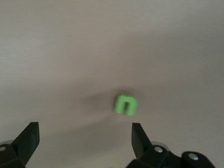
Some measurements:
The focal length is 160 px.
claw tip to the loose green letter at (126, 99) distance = 2.5 inches
